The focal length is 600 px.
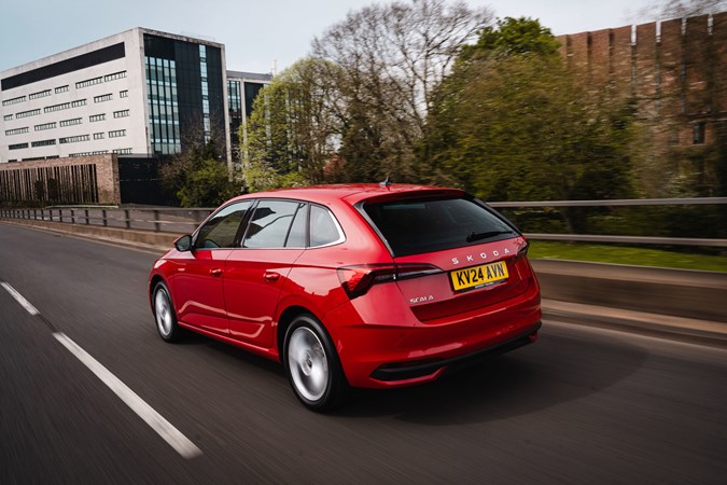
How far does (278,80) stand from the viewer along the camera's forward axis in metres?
46.8

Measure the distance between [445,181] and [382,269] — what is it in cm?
1500

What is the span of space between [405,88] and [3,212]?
46.6 metres

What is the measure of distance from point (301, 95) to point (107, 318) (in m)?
25.7

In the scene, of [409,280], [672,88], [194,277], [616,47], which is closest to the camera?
[409,280]

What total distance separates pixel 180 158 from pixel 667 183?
240 ft

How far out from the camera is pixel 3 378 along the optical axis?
5266 millimetres

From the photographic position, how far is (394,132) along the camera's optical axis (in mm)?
23406

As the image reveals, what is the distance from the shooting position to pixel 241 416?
13.5 feet

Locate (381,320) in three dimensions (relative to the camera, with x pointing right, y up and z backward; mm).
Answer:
(112, -476, -3678)

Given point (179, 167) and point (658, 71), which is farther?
point (179, 167)

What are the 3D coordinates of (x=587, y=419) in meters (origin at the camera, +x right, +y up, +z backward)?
(1.39, -1.10, -3.74)

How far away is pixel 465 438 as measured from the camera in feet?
11.7

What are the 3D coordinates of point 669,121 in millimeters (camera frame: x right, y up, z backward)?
(6255, 2478, -12336)

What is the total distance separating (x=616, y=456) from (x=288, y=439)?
1.88 meters

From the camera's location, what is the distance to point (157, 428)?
13.0ft

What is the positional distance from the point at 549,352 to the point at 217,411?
2.83 metres

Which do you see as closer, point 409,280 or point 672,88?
point 409,280

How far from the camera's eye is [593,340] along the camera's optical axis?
18.5 ft

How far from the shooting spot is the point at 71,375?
209 inches

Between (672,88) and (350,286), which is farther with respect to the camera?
(672,88)

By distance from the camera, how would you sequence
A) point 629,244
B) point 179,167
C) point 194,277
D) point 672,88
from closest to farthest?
point 194,277 < point 629,244 < point 672,88 < point 179,167

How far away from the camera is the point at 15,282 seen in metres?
11.7
